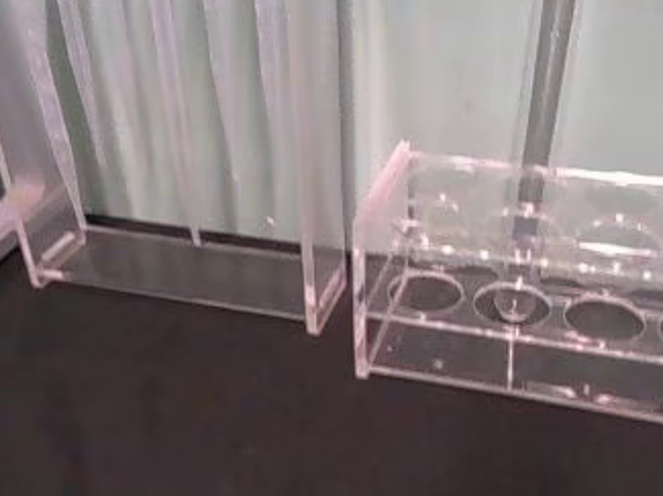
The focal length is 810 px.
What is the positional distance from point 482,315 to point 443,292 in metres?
0.02

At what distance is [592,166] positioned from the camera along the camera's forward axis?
357 mm

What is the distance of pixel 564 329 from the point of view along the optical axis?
33.8 centimetres

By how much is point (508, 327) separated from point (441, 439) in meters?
0.06

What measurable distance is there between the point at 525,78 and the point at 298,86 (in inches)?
3.81

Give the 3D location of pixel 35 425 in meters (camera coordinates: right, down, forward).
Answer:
(-0.118, 0.071, 0.315)

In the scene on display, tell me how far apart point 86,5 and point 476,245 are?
0.21 meters

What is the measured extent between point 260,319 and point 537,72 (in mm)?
163

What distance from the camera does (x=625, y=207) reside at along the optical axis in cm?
35.2

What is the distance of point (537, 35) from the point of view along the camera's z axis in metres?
0.34

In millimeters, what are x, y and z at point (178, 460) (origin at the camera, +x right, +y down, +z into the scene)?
(-57, 79, 296)

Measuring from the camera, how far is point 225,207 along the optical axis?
429 mm

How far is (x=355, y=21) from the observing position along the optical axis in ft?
1.18

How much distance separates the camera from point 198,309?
0.38 m

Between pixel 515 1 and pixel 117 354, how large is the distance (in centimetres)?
22.6

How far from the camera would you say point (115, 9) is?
377 millimetres

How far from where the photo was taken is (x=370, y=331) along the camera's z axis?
35.1 cm

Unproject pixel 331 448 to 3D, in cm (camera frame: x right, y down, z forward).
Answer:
(0.0, 7.5, 29.9)
